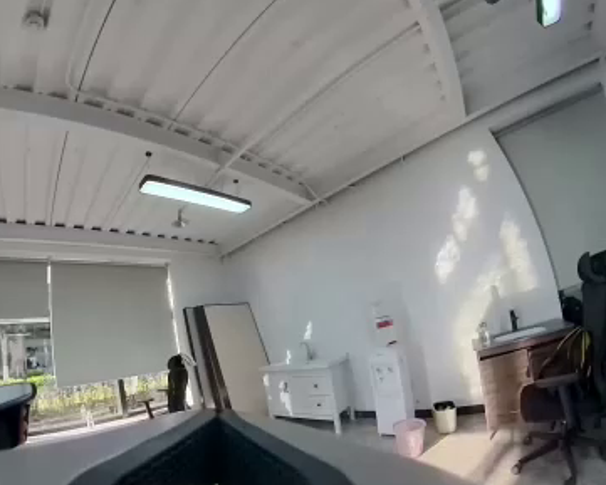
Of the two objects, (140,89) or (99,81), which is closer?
(99,81)

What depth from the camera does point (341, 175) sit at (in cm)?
323.6

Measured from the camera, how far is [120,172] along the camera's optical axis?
79.83 inches

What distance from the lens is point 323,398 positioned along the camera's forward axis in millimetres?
2590

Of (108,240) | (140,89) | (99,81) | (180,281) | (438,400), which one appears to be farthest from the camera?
(180,281)

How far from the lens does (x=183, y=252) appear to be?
3.768 metres

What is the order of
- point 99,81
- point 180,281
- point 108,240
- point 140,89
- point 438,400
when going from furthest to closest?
point 180,281, point 108,240, point 438,400, point 140,89, point 99,81

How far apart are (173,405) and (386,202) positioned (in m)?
3.320

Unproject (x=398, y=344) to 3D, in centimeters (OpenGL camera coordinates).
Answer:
(99.8, -97.8, -247.3)

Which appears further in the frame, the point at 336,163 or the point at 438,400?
the point at 336,163

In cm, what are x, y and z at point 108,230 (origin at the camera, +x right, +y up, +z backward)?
(-260.6, 25.8, -282.5)

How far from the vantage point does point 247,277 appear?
4.188m

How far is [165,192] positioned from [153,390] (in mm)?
2829

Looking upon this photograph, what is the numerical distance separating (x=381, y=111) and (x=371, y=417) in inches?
129.42

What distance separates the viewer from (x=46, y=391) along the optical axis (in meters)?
1.616

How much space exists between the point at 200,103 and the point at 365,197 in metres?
2.158

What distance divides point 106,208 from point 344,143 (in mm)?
2809

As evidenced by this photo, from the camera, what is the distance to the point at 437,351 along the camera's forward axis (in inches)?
98.52

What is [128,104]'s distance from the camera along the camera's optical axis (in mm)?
1476

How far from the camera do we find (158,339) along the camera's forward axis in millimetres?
3084

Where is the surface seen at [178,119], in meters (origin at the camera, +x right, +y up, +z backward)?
(-0.919, 1.019, -1.810)

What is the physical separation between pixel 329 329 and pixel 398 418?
136.3 cm

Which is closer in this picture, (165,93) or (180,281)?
(165,93)
